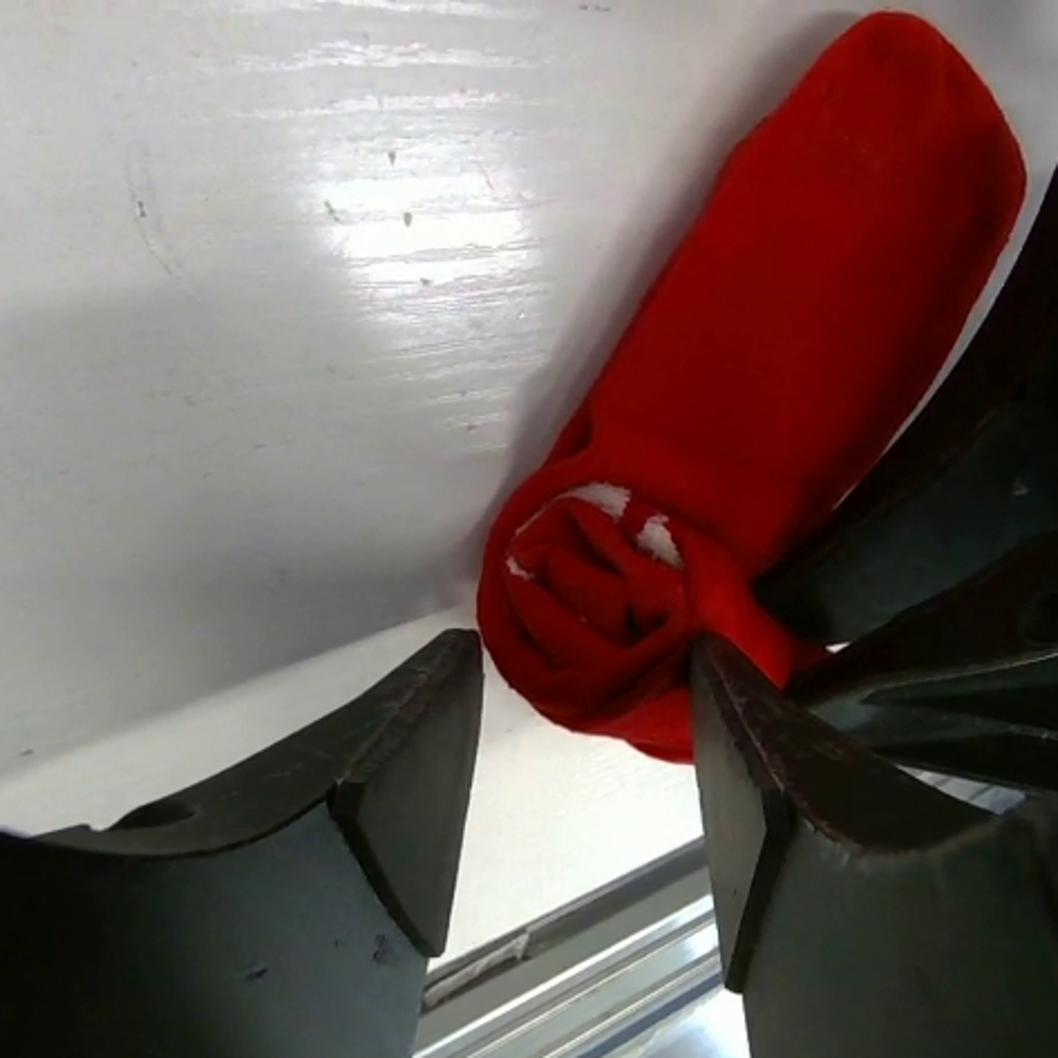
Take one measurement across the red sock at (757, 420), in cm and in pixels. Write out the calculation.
Real size: about 12.9 cm
Opposite edges: (563, 723), (978, 78)
Apparent size = sqrt((978 - 563)^2 + (723 - 78)^2) = 767 px
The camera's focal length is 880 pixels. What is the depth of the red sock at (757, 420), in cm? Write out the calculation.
Depth = focal length * real size / apparent size = 880 * 12.9 / 767 = 14.8 cm
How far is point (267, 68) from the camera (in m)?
0.100
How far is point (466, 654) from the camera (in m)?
0.134
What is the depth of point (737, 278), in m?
0.144
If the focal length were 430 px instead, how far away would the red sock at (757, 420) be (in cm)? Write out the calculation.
Depth = focal length * real size / apparent size = 430 * 12.9 / 767 = 7.2 cm
